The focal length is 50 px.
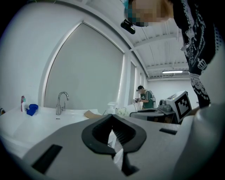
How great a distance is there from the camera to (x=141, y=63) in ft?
7.38

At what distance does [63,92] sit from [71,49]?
2.405ft

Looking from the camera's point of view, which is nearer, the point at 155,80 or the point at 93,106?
the point at 93,106

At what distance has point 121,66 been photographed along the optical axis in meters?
1.55

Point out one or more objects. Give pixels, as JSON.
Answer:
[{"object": "person", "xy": [144, 98]}]

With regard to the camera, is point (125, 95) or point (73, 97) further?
point (125, 95)

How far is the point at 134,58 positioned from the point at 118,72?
1225 mm

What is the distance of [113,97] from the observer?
4.332 ft

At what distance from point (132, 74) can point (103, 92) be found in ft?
5.30

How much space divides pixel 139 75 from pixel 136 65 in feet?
1.71

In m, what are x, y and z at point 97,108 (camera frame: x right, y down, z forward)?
(-0.286, 0.392, 0.985)

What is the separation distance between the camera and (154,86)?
9.573 ft

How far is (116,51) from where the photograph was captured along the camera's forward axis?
139.4 centimetres

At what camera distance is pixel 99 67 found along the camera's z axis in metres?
1.02

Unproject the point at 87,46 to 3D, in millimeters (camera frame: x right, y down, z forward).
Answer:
(-465, -810, 796)

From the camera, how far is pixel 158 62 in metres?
2.02

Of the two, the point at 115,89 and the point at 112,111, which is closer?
the point at 112,111

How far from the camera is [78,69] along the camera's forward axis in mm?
734
